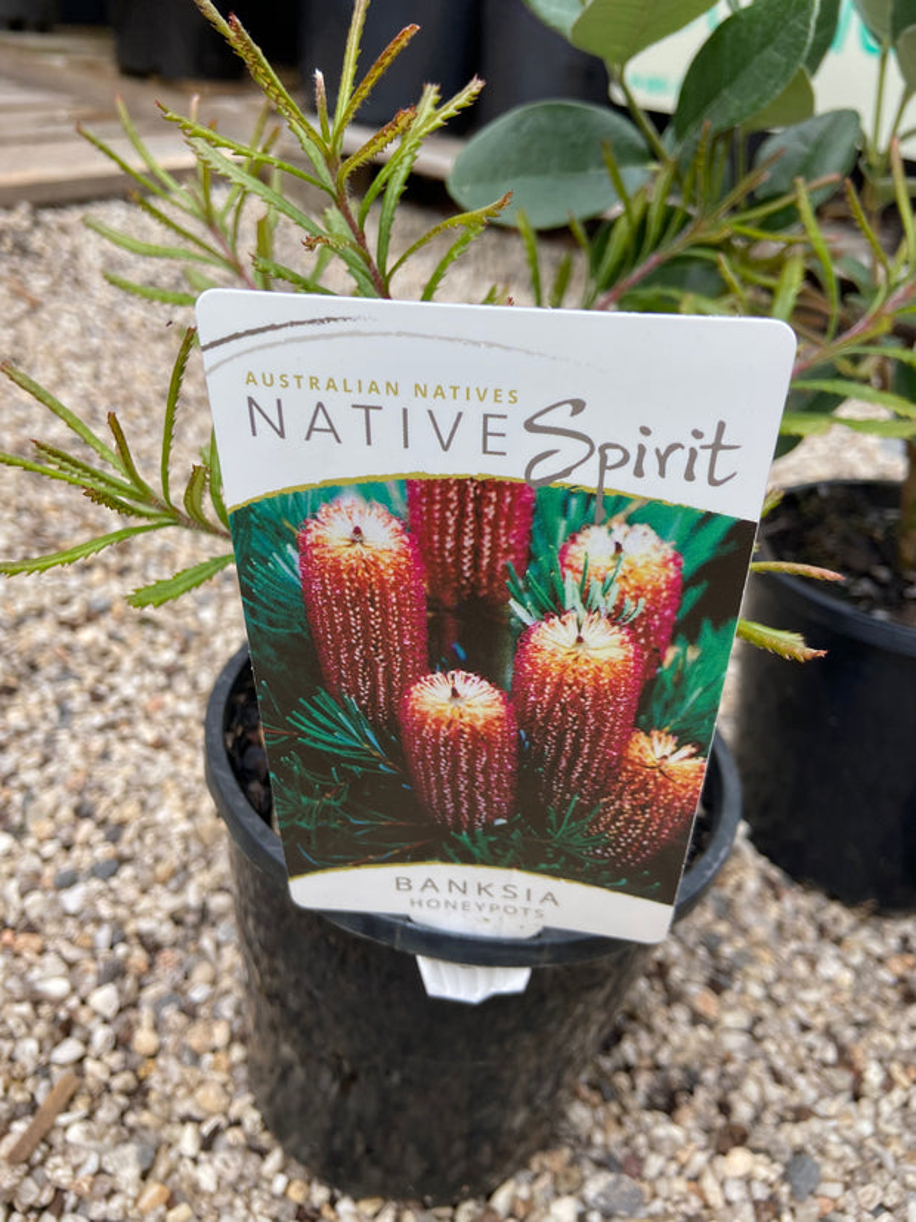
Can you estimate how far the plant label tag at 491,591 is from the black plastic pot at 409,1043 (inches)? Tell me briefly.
Close to 6.2 inches.
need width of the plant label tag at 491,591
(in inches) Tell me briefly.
4.3 inches or so.
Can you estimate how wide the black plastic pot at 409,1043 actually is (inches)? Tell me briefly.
Probably around 6.4 inches.
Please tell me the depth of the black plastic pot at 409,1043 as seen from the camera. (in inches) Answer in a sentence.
It's roughly 16.3 inches from the lens.
